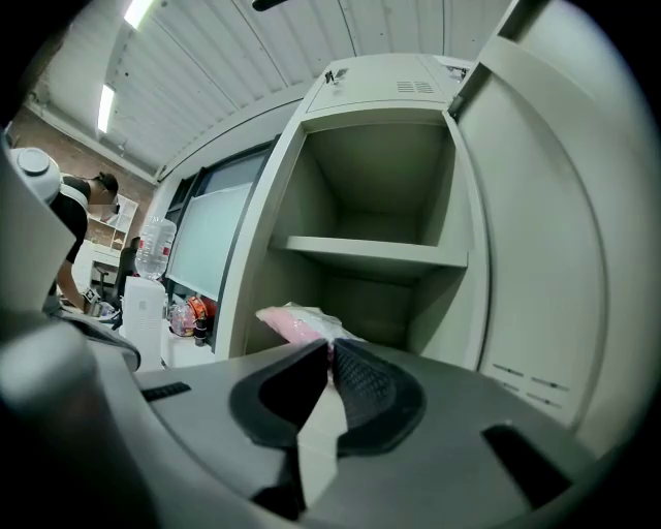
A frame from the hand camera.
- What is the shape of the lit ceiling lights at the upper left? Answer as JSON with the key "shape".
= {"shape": "rectangular"}
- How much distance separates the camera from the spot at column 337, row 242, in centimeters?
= 20.9
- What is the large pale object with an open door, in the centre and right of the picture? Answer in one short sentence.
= It is an open storage cabinet.
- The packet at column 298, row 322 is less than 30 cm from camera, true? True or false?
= True.
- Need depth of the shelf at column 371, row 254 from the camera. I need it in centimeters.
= 19.2
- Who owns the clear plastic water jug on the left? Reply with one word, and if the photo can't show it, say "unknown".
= Unknown
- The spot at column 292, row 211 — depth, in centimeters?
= 30.0
